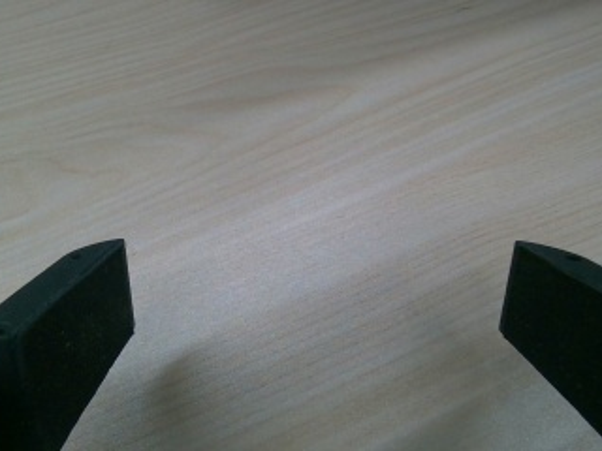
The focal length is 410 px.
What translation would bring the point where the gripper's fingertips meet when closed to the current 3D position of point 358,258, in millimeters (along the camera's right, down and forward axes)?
(15, 4, 26)

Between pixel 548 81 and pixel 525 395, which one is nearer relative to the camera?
pixel 525 395

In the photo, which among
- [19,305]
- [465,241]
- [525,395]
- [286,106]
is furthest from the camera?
[286,106]

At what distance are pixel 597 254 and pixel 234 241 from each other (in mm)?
122

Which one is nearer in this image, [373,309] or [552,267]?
[552,267]

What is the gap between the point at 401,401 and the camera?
0.11 metres

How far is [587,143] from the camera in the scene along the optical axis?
0.17 m

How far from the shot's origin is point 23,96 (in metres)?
0.19

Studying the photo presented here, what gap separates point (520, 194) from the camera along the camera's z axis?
15.4 cm

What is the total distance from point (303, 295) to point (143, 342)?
2.02 inches

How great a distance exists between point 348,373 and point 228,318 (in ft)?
0.13

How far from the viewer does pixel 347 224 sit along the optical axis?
0.15 m

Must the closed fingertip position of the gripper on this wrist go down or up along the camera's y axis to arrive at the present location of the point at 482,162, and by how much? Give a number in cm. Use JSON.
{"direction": "up", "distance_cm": 3.2}

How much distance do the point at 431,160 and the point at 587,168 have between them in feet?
0.19

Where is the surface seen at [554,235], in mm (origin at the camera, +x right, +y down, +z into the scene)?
(87, 4, 144)

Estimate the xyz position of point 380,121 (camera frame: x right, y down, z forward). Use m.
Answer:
(0.034, -0.045, 0.178)

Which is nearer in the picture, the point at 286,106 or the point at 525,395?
the point at 525,395

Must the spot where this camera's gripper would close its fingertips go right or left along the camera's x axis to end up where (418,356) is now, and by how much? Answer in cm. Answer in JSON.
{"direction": "right", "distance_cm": 3.0}

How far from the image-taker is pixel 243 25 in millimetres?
227

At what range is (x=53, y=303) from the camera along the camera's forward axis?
0.07m

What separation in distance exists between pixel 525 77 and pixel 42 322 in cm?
21.5

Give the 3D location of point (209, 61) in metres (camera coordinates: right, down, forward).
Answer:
(-0.047, -0.084, 0.207)

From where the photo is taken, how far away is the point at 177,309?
0.13 meters

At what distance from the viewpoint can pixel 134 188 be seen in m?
0.16

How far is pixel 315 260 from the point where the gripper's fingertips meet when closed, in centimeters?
2.6

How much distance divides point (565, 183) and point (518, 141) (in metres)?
0.03

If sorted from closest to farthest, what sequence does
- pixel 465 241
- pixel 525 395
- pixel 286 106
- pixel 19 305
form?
pixel 19 305 < pixel 525 395 < pixel 465 241 < pixel 286 106
